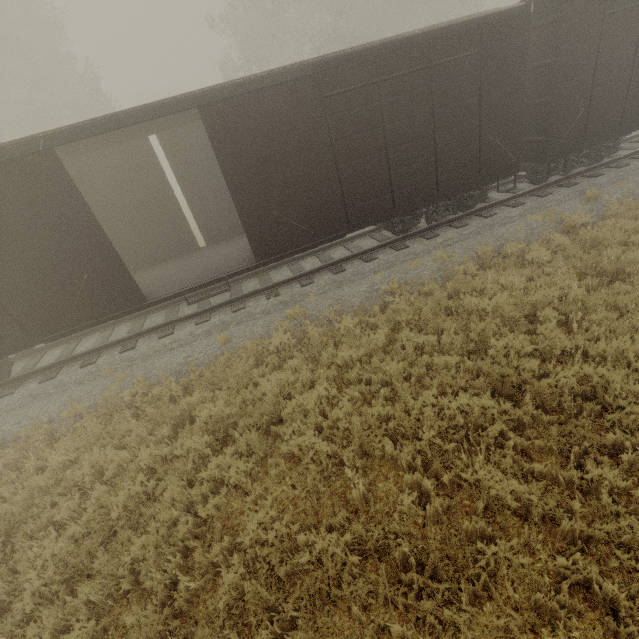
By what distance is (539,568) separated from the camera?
342cm

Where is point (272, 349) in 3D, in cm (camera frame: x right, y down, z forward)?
(-108, 69, 725)

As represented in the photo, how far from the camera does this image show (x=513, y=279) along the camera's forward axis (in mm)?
7145

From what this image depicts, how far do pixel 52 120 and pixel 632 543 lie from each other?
2898 cm

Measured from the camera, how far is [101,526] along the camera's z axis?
491cm

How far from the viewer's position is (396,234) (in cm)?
998

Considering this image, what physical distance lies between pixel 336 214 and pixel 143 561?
24.8ft

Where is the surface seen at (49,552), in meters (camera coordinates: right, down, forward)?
(-3.72, 3.21, 4.40)

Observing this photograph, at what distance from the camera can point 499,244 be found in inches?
345

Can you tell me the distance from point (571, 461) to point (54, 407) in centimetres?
994

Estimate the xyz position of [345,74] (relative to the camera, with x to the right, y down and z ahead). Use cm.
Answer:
(57, -525, 684)

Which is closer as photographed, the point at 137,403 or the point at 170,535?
the point at 170,535

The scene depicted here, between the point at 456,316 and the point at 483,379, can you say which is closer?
the point at 483,379

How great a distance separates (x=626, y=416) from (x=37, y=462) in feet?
32.4

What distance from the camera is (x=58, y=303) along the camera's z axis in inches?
281

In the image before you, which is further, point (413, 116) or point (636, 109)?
point (636, 109)

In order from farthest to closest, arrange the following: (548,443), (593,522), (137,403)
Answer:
(137,403) > (548,443) > (593,522)

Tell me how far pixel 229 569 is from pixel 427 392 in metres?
3.46

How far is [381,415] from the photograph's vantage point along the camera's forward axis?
5.32m

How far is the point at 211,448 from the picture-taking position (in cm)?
556

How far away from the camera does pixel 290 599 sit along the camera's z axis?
3.45 m

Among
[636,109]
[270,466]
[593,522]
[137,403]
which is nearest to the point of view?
[593,522]

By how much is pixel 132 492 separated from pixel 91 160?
8.81 meters
